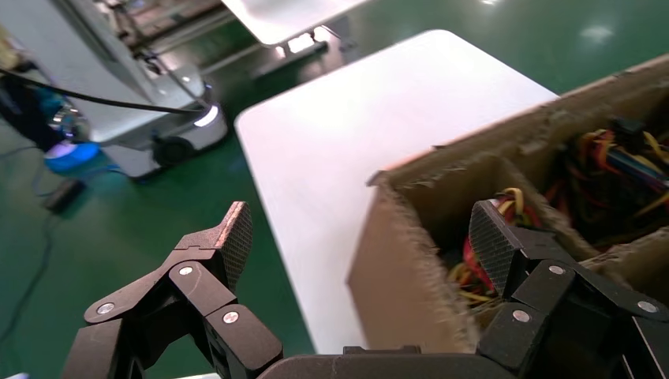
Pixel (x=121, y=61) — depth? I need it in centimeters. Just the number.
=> 143.1
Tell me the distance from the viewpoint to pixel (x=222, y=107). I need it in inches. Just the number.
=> 76.4
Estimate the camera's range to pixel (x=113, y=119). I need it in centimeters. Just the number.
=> 151.6
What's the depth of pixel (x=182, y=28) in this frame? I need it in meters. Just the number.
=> 1.851
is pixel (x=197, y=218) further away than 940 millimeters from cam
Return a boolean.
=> true
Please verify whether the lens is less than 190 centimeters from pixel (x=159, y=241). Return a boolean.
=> true
